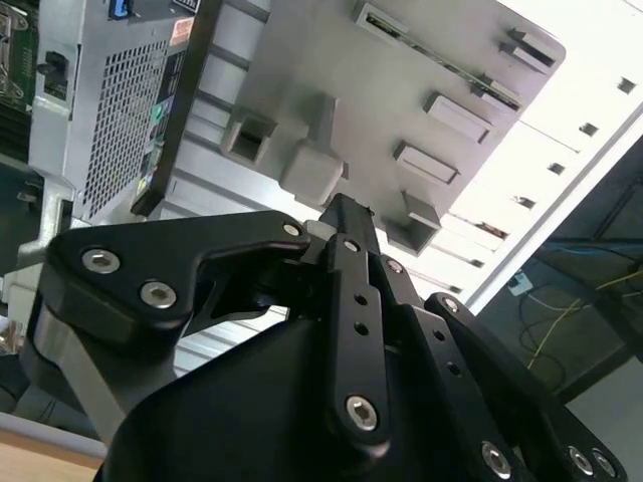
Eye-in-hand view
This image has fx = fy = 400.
depth reading for the surface at (128, 369)	71 mm.
closer to camera (the surface at (49, 102) vs the surface at (191, 99))	The surface at (49, 102).
measured depth of the surface at (109, 129)	232 mm.
the surface at (156, 375) depth	72 mm.
the surface at (128, 369) to the surface at (109, 129) dist	204 mm.
camera-to-surface at (204, 175) distance	378 mm.
the surface at (391, 226) depth	379 mm.
dist the surface at (191, 99) to the surface at (49, 102)	156 mm.
